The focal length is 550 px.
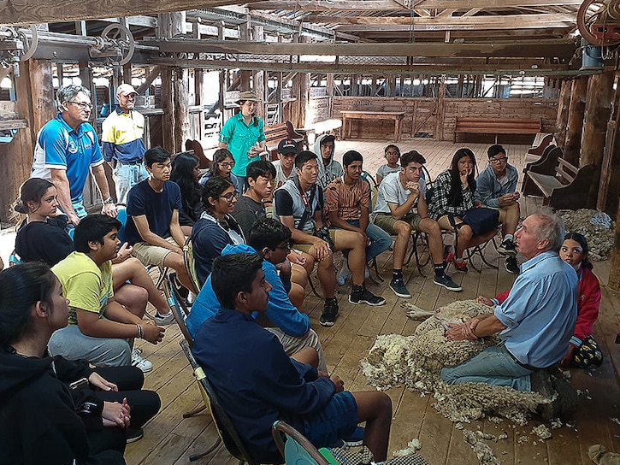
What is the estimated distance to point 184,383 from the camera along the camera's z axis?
3.16 meters

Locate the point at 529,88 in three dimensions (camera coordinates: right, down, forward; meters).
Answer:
(7.12, -4.67, 17.91)

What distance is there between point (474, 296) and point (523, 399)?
6.12ft

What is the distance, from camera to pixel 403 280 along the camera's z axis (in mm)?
4671

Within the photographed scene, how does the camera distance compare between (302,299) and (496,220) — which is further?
(496,220)

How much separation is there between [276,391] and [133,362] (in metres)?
1.72

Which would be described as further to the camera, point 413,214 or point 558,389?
point 413,214

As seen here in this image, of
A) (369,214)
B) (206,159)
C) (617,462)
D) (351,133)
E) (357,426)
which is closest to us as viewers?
(357,426)

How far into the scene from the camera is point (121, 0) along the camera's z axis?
2.60m

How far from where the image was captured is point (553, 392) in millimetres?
2824

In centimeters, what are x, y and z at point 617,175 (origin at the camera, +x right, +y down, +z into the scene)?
(350, -65, 630)

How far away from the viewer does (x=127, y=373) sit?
2.34m

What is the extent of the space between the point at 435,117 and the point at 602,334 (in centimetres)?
1317

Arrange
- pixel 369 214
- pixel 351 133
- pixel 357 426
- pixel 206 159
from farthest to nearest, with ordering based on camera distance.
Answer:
pixel 351 133 > pixel 206 159 > pixel 369 214 > pixel 357 426

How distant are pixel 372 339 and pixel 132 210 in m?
1.89

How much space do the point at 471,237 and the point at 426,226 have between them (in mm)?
429

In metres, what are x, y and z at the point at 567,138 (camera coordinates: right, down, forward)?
(4.05, -1.47, 8.71)

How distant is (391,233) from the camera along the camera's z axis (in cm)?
485

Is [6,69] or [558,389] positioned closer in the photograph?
[558,389]

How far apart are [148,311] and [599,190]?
5.62 m

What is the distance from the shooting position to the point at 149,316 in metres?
4.05

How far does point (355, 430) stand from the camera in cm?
209

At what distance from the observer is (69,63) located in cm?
598
